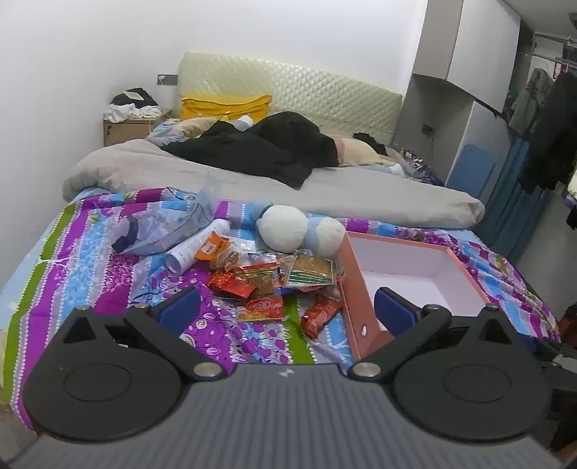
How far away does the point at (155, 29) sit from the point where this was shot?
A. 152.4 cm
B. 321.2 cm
A
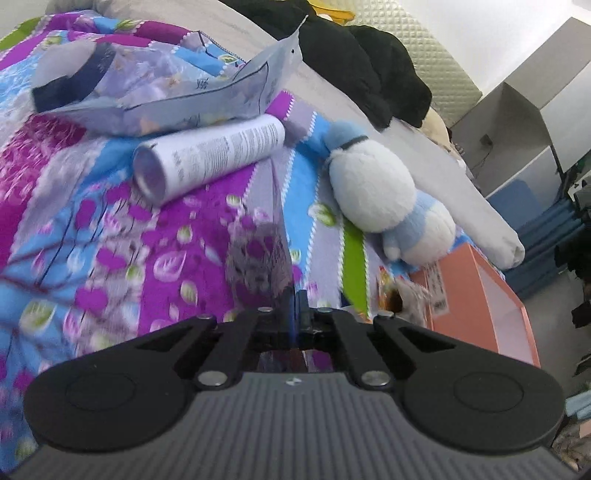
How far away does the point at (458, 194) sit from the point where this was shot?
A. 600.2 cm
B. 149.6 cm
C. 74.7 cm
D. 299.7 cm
C
